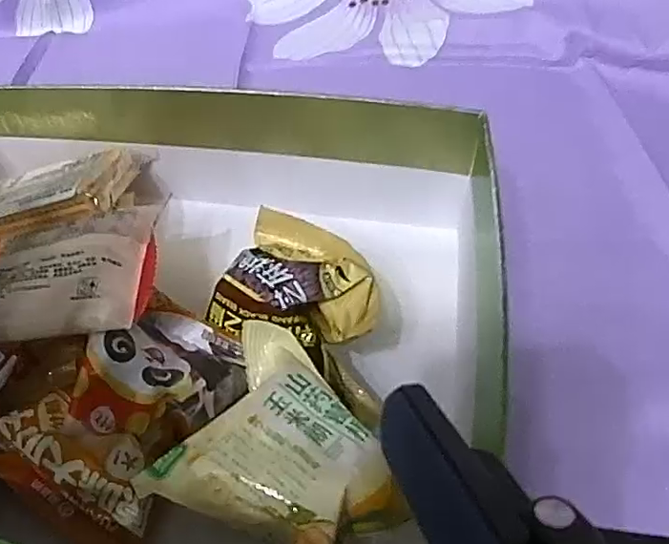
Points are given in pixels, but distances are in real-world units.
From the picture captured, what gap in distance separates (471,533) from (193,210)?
23.7 centimetres

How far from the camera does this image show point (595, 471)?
0.208m

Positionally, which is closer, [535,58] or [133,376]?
[133,376]

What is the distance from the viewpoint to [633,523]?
0.637 ft

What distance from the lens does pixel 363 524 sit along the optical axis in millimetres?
177

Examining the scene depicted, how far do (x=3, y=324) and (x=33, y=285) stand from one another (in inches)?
0.72

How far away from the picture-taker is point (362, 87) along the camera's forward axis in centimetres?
35.9

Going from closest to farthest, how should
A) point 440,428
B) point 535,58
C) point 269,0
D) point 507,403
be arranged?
1. point 440,428
2. point 507,403
3. point 535,58
4. point 269,0

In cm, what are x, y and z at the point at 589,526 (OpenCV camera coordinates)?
(4.0, 3.7, 7.6)

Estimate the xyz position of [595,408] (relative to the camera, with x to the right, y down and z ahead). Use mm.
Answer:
(113, 57, 226)

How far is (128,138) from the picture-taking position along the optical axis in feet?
0.865

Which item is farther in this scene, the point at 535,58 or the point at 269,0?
the point at 269,0

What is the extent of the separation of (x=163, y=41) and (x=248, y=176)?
0.705ft

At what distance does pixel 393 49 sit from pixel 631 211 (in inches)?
7.39

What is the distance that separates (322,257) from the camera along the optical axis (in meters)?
0.219

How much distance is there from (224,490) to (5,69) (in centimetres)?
38.8

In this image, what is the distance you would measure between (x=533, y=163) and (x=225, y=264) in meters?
0.181

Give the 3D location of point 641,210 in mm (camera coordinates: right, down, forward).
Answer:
(174, -30, 293)

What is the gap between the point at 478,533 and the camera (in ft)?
0.261

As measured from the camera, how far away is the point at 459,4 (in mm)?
401

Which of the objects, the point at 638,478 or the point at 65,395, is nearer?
the point at 65,395

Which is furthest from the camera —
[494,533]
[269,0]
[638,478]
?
[269,0]

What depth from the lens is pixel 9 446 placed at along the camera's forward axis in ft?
0.578
